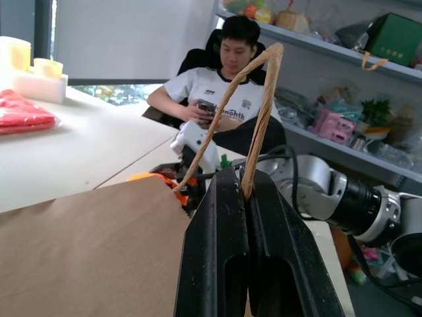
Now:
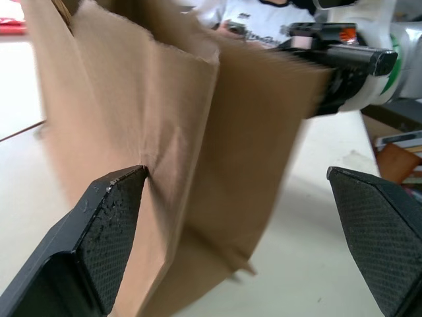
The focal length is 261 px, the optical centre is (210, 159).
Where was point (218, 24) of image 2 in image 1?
[186, 98]
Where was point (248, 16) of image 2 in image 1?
[213, 92]
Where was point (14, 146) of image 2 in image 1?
out of view
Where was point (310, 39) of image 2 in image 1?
hidden
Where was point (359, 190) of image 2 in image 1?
on the gripper
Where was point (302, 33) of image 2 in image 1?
hidden
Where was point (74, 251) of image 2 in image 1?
on the gripper
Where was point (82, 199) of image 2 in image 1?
on the gripper
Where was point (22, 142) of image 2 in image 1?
out of view
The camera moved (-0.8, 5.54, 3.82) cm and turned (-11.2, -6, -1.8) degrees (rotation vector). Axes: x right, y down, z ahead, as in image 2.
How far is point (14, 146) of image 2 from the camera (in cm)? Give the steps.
In image 1: out of view, so can't triangulate
Depth ≈ 22.2 cm
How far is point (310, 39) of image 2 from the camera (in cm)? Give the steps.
In image 1: hidden, so can't triangulate
Depth ≈ 16.8 cm
